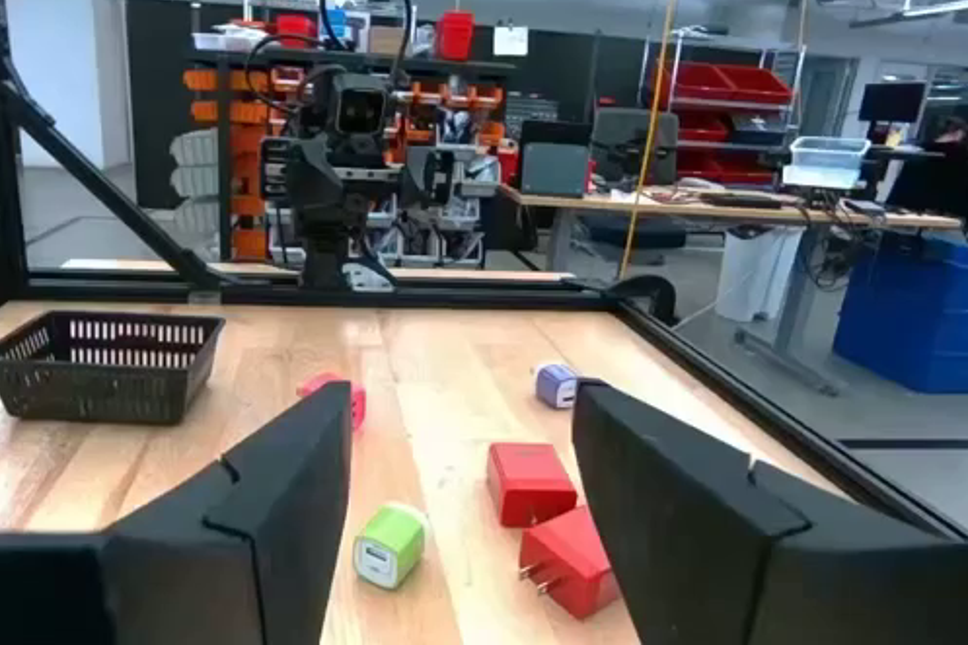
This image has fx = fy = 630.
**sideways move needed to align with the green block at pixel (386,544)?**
Should be 1.9 centimeters to the left.

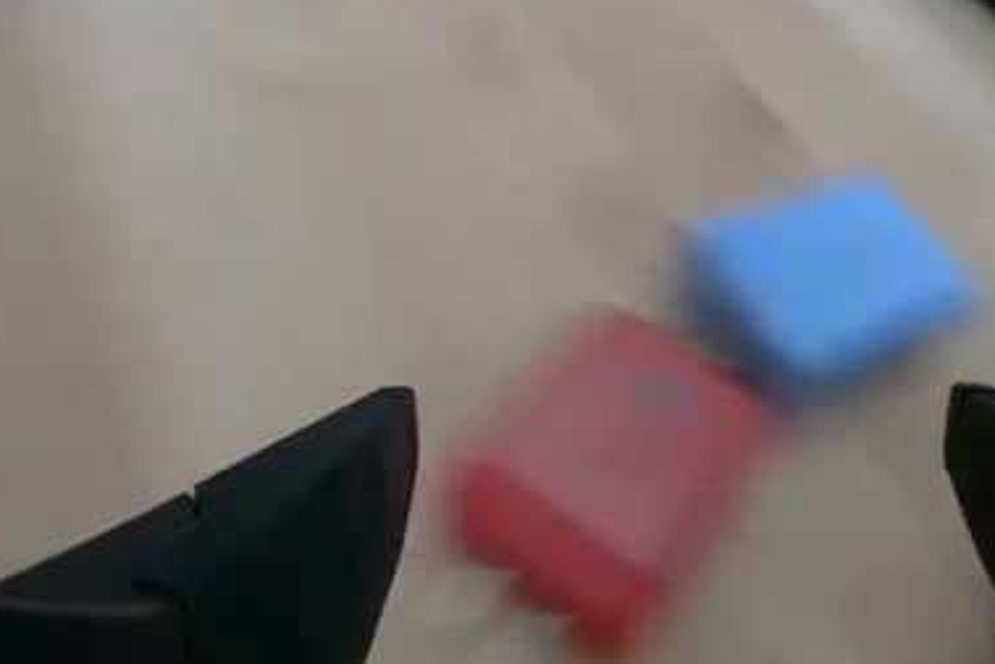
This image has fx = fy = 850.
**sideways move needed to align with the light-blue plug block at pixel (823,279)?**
Should be 4.0 centimeters to the right.

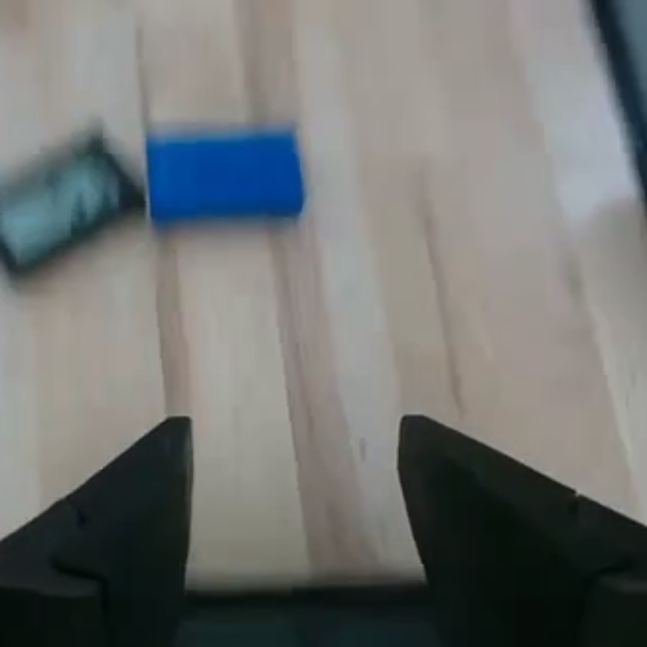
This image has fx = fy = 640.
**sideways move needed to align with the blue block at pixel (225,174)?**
Should be 1.4 centimeters to the left.

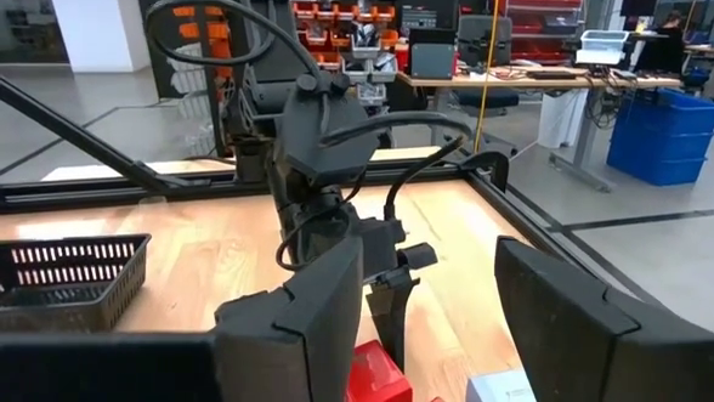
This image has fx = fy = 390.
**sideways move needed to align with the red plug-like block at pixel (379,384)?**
Should be 1.9 centimeters to the left.

